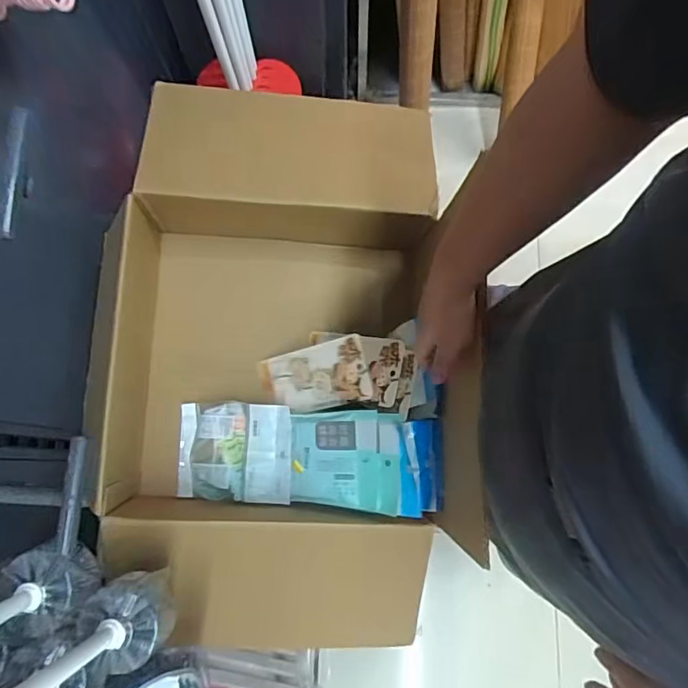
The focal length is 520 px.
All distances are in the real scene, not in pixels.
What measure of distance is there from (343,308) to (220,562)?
45.0cm

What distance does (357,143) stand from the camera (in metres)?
0.842

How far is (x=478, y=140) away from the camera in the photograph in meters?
1.496

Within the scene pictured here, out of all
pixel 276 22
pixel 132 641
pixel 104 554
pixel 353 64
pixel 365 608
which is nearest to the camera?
pixel 132 641

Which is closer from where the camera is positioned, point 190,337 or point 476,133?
point 190,337

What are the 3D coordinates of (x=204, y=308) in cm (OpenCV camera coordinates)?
(-22.5, -5.8, 84.5)

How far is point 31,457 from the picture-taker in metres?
0.741

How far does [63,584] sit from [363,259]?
0.632 meters

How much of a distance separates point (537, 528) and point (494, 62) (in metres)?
1.451

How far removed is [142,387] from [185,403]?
7.2 cm

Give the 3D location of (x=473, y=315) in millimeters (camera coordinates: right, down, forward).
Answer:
(133, -29, 534)

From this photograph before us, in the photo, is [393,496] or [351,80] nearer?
[393,496]

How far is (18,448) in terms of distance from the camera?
0.742 metres

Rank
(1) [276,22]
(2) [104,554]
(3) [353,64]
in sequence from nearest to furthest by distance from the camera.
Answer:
(2) [104,554]
(1) [276,22]
(3) [353,64]

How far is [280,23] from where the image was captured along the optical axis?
1.125 m

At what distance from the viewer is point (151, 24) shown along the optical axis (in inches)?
40.69

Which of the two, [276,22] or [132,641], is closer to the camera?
[132,641]

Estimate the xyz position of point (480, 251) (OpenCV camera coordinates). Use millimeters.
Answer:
(124, -84, 475)

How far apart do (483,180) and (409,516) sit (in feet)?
1.500

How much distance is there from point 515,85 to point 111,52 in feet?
3.163

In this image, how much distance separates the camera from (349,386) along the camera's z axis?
786 millimetres

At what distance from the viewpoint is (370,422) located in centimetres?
73.8

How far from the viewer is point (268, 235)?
88.3cm
